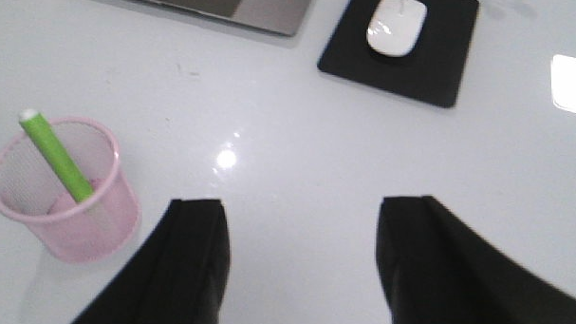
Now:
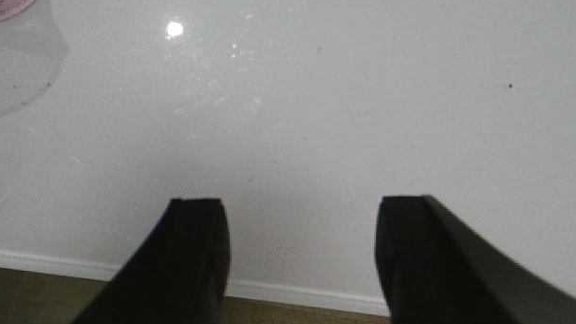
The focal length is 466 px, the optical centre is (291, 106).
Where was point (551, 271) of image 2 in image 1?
out of view
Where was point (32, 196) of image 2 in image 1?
out of view
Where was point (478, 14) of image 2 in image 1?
hidden
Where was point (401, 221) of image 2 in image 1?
on the gripper
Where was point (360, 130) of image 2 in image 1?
out of view
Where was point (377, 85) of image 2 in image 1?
out of view
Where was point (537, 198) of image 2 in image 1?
out of view
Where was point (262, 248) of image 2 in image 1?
out of view
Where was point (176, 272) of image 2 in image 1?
on the gripper
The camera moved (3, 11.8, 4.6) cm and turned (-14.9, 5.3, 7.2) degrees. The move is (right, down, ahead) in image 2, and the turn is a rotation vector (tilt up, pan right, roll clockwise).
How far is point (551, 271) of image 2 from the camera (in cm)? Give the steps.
In image 1: out of view, so can't triangulate
Depth ≈ 31.4 cm
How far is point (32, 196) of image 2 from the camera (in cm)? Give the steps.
In image 1: out of view, so can't triangulate
Depth ≈ 31.2 cm
